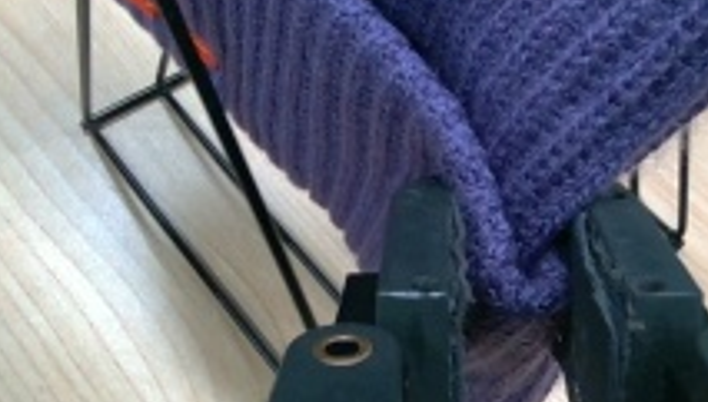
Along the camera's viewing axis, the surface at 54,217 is 29 cm out.
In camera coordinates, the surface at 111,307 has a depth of 27 cm.
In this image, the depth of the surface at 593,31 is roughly 8 cm.
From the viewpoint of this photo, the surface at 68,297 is 27 cm away.
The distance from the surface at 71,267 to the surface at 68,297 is 1 cm.
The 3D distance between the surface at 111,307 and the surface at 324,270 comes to 7 cm.
